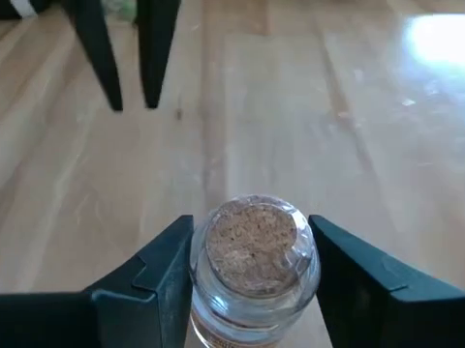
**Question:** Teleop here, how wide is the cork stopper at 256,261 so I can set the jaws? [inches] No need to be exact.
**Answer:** Maybe 1 inch.

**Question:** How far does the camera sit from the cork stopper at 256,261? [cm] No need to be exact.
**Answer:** Estimated at 8 centimeters.

